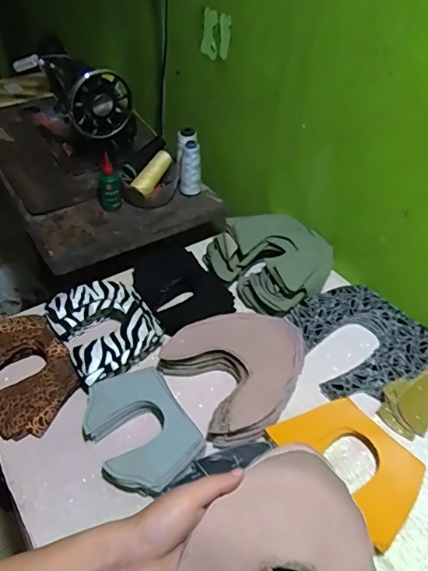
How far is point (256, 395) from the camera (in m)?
0.625
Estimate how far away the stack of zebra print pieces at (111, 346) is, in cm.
70.2
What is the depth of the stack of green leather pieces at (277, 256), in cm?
77.3
